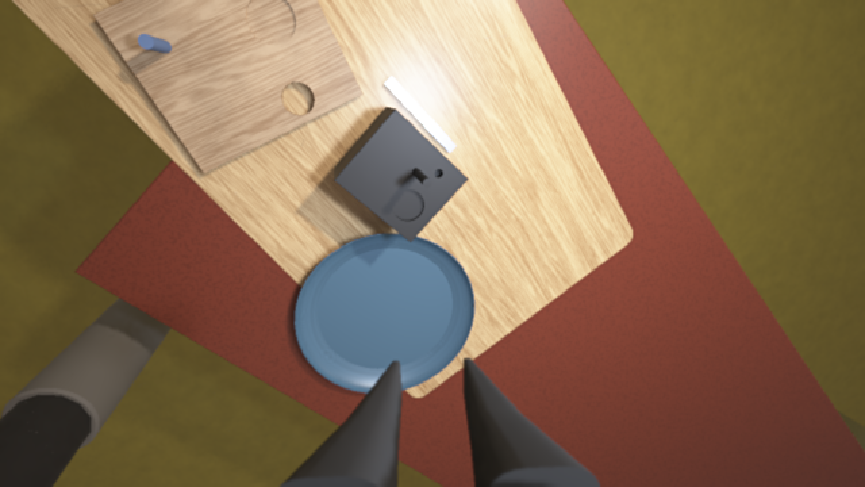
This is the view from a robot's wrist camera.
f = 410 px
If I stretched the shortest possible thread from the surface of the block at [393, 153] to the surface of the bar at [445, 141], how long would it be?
11 millimetres
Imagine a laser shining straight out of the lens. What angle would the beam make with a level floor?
67 degrees
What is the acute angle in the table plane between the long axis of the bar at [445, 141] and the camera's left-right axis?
46 degrees
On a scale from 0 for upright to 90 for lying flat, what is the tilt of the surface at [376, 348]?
90 degrees
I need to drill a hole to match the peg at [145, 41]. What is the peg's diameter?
11 millimetres
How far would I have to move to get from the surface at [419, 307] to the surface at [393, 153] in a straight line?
218 millimetres
